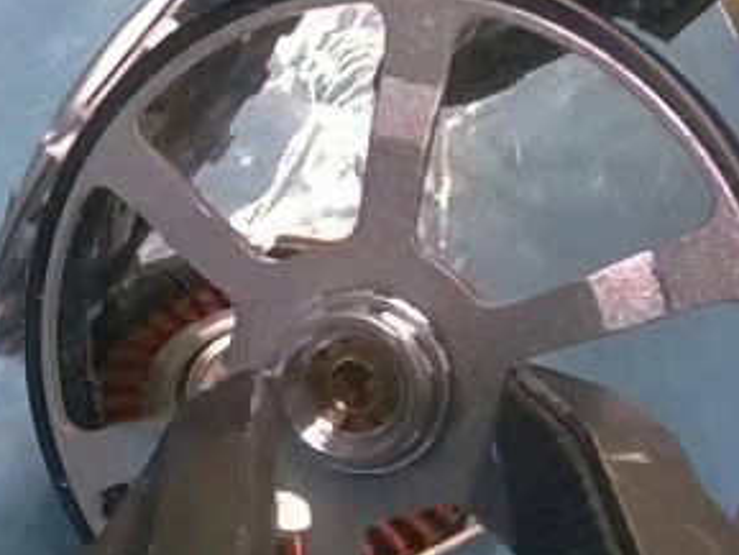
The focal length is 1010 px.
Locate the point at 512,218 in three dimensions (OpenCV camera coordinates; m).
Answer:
(0.043, -0.017, 0.310)

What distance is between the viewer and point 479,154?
0.336 m

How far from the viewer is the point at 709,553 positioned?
0.225 ft

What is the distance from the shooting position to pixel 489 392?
10.2cm

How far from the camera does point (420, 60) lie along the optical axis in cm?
10.0

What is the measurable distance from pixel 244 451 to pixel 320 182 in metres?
0.235

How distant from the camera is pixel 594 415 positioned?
0.082 m

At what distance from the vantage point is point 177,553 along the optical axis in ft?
0.222

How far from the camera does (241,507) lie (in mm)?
72

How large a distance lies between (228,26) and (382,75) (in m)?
0.016

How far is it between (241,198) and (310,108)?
59mm

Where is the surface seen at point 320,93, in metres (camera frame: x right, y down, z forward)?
(-0.017, -0.064, 0.351)

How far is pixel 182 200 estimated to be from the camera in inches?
4.18

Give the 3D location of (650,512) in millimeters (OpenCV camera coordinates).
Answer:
(19, 16, 71)

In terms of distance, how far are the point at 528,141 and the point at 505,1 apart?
253 mm

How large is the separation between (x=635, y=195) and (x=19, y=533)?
0.220 metres

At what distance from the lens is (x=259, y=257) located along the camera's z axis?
0.106m

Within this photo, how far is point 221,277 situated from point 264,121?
9.20 inches

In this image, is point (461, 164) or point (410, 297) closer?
point (410, 297)
